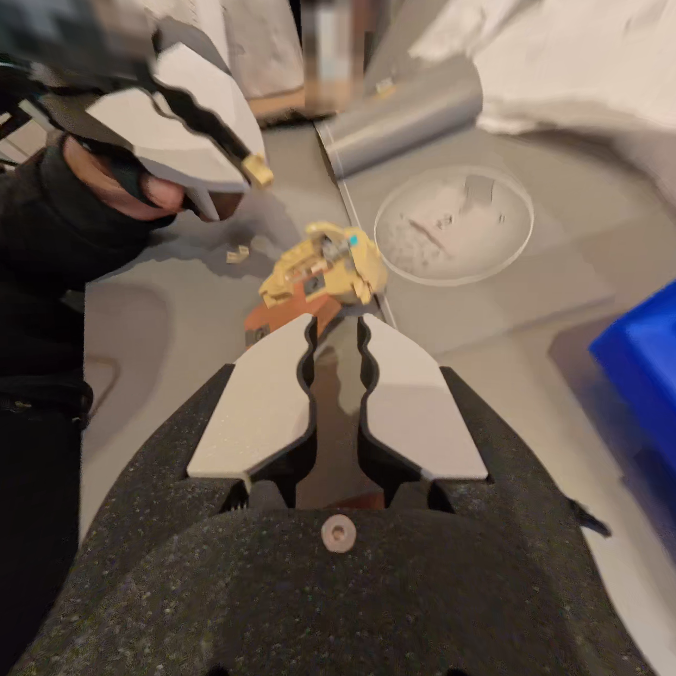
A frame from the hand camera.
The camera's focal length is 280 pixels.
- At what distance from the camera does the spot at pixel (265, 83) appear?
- About 13.4 inches
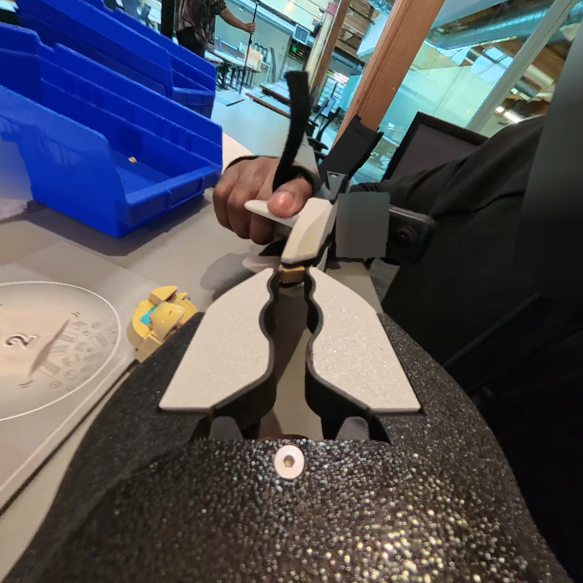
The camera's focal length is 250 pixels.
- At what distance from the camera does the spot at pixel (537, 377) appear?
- About 6.9 inches
